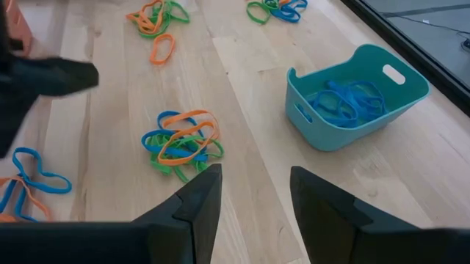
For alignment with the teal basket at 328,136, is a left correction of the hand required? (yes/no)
No.
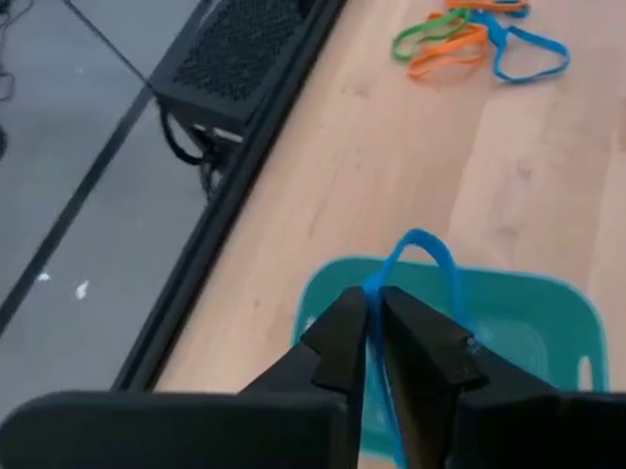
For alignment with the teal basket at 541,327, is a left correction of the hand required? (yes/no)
No.
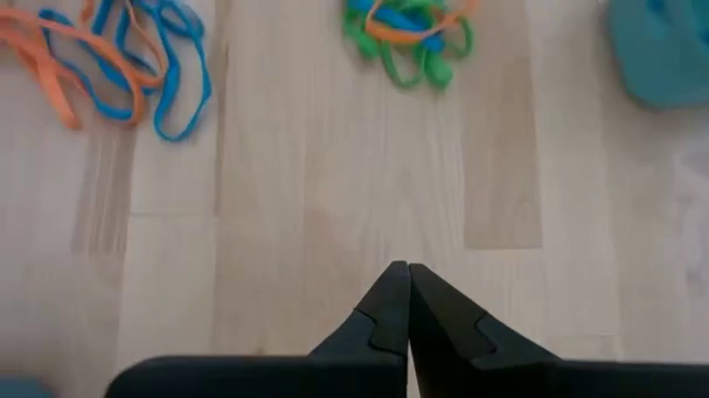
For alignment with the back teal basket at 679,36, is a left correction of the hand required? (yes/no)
No.
